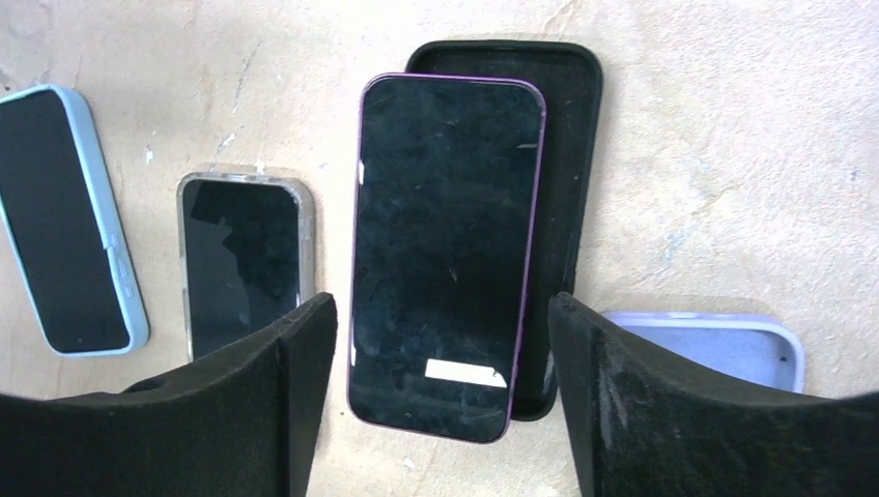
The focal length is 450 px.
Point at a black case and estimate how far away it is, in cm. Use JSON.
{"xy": [557, 66], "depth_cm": 16.1}
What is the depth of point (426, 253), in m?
0.181
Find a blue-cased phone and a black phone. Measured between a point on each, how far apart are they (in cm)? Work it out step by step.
Blue-cased phone: pixel (59, 214), depth ≈ 24.9 cm
Black phone: pixel (450, 128), depth ≈ 17.1 cm
Difference in the image plane ≈ 22.0 cm
Depth difference = 24.9 − 17.1 = 7.8 cm
Straight-line distance = √(difference in the image plane² + depth difference²) = √(22.0² + 7.8²) = 23.3 cm
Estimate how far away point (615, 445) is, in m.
0.092
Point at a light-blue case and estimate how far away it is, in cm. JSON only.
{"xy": [78, 111], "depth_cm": 23.6}
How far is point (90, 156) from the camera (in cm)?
23.9
